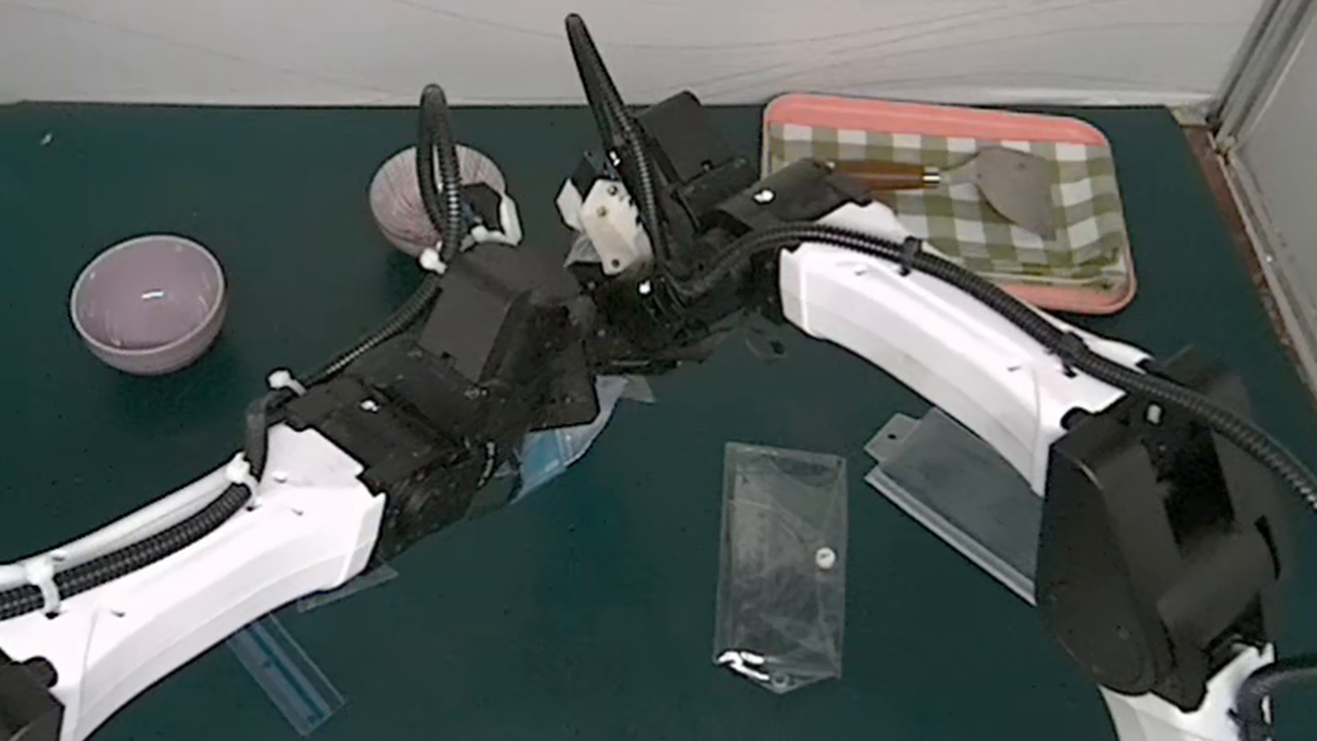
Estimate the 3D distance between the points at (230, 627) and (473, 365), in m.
0.167
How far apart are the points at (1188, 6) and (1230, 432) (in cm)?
74.0
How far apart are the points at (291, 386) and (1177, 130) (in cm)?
92.9
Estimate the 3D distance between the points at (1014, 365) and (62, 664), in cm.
40.1
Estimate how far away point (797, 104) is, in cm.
123.6
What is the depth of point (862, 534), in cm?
97.6
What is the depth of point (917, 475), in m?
1.009
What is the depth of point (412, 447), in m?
0.624
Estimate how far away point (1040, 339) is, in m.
0.593
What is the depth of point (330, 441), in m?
0.607
